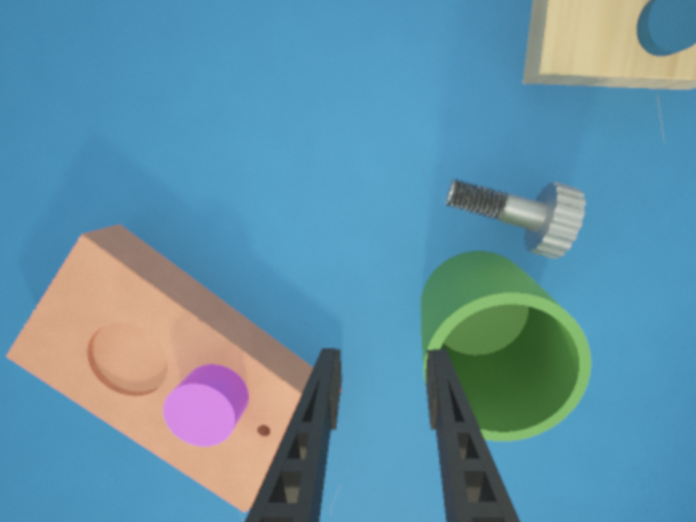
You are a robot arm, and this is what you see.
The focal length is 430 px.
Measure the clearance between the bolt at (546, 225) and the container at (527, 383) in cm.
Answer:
0.7 centimetres
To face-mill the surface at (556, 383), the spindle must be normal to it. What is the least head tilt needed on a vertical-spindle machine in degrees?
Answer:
90°
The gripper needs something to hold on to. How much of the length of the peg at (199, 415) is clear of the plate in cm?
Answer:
1.6 centimetres
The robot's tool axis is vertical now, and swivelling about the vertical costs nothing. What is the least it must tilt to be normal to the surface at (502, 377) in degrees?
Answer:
89°
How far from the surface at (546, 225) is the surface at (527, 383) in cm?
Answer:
6.1 centimetres
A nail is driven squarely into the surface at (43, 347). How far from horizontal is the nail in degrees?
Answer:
90°
